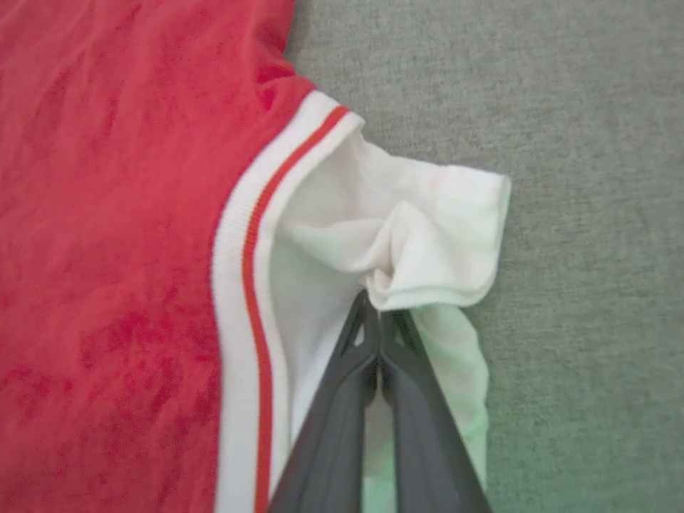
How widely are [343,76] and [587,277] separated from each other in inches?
4.04

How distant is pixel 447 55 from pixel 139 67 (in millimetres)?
110

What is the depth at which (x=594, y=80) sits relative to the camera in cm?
10.3

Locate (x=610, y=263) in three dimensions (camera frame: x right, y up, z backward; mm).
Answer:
(79, -2, -96)

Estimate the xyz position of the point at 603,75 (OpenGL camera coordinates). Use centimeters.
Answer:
(8.3, 5.8, -10.2)

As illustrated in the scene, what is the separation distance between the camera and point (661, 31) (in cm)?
10.0

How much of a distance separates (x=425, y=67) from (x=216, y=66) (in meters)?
0.07

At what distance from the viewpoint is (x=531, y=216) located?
0.337 ft

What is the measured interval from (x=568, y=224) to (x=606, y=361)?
0.04 meters

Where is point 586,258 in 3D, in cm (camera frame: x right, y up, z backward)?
(7.2, -0.1, -9.7)

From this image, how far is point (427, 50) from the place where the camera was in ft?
0.38

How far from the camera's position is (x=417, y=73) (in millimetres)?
116

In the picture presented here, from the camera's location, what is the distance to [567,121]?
104mm

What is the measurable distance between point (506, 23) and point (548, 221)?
0.07 meters

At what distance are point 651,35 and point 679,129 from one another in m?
0.03

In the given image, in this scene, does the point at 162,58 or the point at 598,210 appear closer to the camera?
the point at 598,210

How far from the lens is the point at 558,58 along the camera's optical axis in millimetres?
106

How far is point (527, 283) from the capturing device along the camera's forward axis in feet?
0.33

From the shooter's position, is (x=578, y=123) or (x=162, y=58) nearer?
(x=578, y=123)

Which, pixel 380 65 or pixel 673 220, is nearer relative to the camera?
pixel 673 220

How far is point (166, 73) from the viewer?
0.423ft
